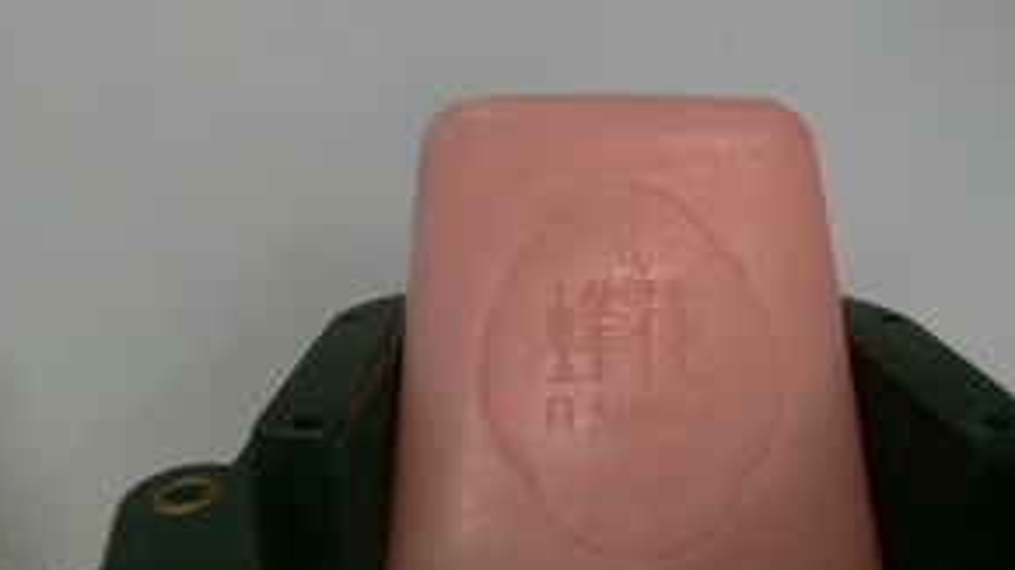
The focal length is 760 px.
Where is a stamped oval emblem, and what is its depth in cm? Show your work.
Location: (631, 375)
Endpoints: (518, 252), (738, 492)
Span in pixels = √((738 − 518)² + (492 − 252)²) = 326 px
Real span ≈ 3.3 cm
Depth = focal length × real span ÷ span in pixels = 760 × 3.3 ÷ 326 = 7.7 cm
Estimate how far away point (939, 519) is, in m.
0.071
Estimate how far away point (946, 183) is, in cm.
19.5
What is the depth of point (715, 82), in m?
0.211
